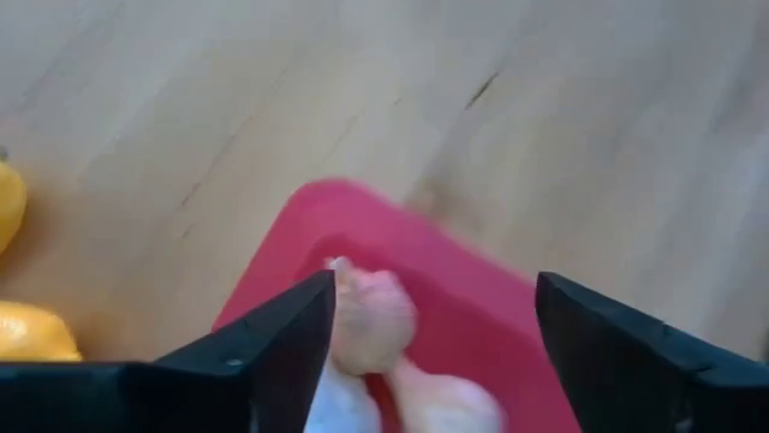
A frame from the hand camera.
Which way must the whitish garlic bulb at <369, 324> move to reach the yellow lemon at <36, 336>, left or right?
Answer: Left.
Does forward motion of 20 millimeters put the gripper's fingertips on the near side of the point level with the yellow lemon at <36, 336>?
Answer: Yes.
